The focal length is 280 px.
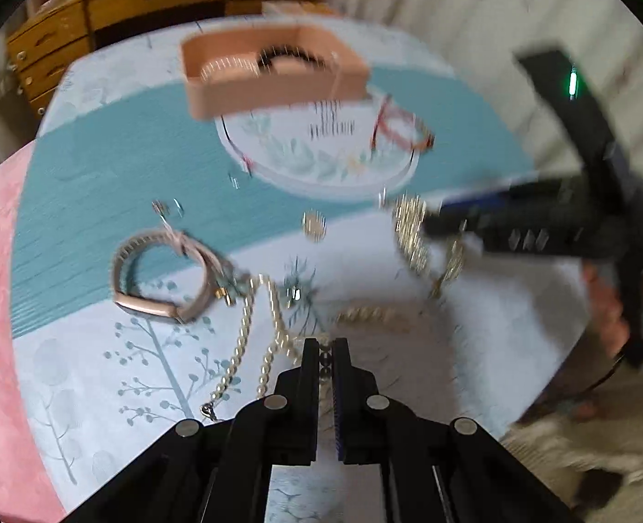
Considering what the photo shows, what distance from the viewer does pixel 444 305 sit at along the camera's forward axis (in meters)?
0.204

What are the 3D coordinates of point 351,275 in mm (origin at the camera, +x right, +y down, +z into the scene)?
(21, 9, 195)

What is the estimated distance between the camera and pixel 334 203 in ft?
0.706

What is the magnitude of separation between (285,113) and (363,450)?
27.0cm

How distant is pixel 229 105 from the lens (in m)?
0.214

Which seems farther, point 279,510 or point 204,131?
point 204,131

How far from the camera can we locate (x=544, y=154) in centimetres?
37.1

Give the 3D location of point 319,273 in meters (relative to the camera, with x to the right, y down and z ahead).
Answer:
(-0.001, 0.008, 0.190)

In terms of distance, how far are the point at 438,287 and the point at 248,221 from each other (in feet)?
0.498

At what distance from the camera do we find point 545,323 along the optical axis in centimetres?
23.0

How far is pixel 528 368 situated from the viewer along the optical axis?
0.203m

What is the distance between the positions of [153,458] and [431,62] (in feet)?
1.967

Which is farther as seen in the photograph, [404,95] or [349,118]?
[404,95]

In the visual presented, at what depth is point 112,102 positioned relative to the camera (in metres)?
0.211

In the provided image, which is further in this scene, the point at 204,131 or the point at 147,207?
the point at 204,131

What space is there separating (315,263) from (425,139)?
201mm

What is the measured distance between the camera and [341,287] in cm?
19.0
